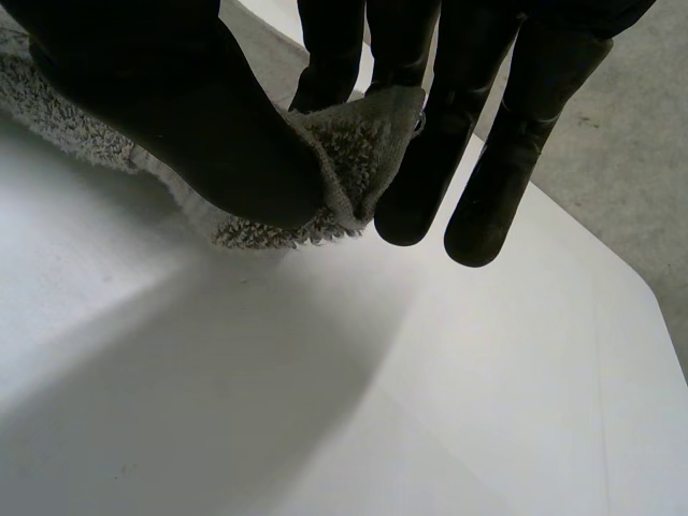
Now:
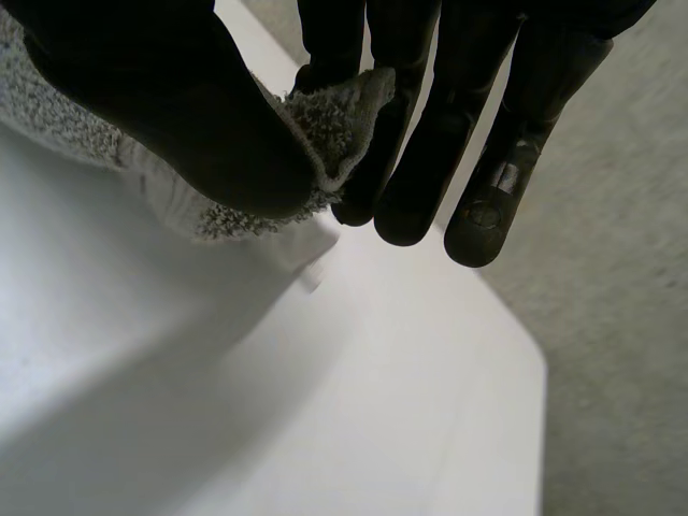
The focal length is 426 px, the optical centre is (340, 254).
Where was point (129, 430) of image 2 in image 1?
[250, 358]
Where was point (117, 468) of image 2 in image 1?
[247, 403]
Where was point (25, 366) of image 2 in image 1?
[106, 280]
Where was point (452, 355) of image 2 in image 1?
[566, 281]
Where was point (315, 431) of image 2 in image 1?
[459, 359]
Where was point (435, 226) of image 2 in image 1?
hidden
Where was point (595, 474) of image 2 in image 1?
out of view
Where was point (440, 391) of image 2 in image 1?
[569, 317]
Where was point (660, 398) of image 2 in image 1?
out of view
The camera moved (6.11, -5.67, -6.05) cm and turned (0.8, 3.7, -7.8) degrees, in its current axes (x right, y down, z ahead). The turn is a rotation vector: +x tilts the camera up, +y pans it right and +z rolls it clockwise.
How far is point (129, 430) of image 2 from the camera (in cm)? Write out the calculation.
Same point in image 1: (250, 358)
Lens distortion: small
Corrected for the turn = (250, 358) rotated by (-0.8, -3.7, 7.8) degrees = (206, 351)
Disparity in y = 351 - 430 = -79 px
Pixels from centre = 351 - 254 = 97 px
Depth = (focal length · move down - pixels from centre · move ahead) / disparity = (426 · (-5.67) - 97 · (-6.05)) / (-79) = (-2415.42 - (-586.85)) / (-79) = -1828.57 / (-79) = 23.1 cm
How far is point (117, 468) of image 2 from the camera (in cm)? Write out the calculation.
Same point in image 1: (247, 403)
Lens distortion: small
Corrected for the turn = (247, 403) rotated by (-0.8, -3.7, 7.8) degrees = (197, 396)
Disparity in x = 197 - 117 = 80 px
Pixels from centre = 197 - 340 = -143 px
Depth = (focal length · move right - pixels from centre · move ahead) / disparity = (426 · 6.11 - (-143) · (-6.05)) / 80 = (2602.86 - 865.15) / 80 = 1737.71 / 80 = 21.7 cm
